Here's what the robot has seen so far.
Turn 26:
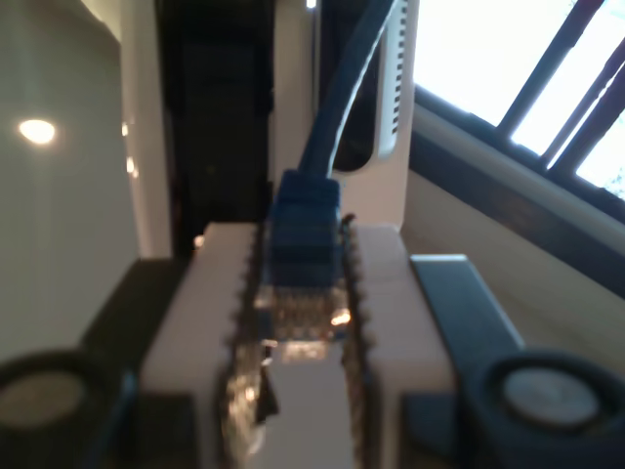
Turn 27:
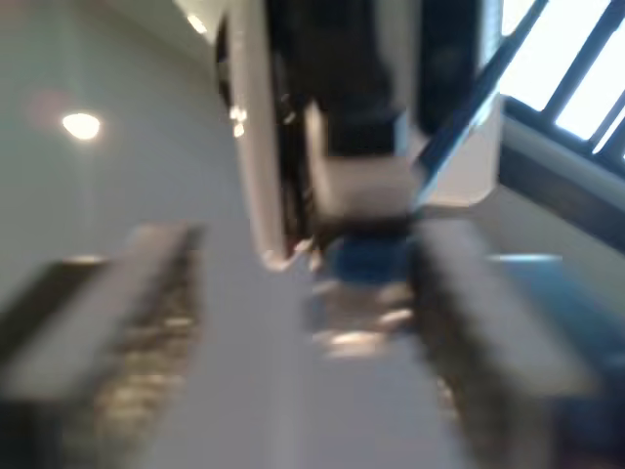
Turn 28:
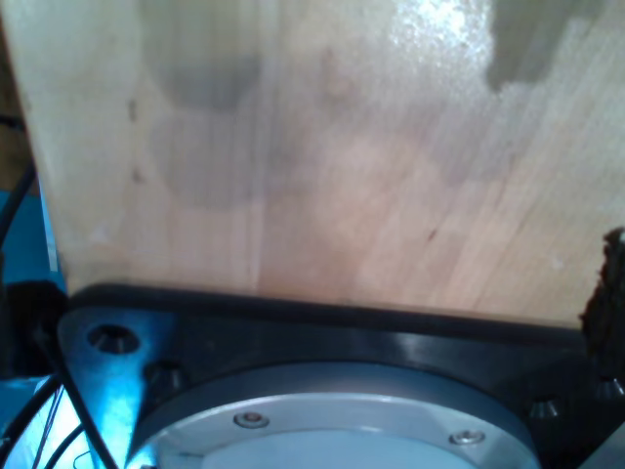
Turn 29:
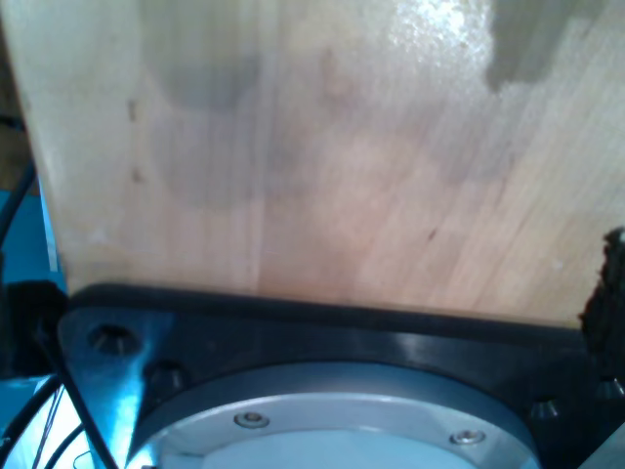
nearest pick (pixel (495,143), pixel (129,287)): pixel (495,143)
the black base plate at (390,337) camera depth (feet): 0.4
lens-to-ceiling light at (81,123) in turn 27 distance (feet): 6.4
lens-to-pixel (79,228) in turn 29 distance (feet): 0.4
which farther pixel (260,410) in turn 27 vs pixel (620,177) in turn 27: pixel (620,177) in turn 27
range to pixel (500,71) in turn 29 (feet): 0.3
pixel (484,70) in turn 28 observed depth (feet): 0.3
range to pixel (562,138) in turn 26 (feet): 6.9
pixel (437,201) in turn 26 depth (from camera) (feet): 7.3
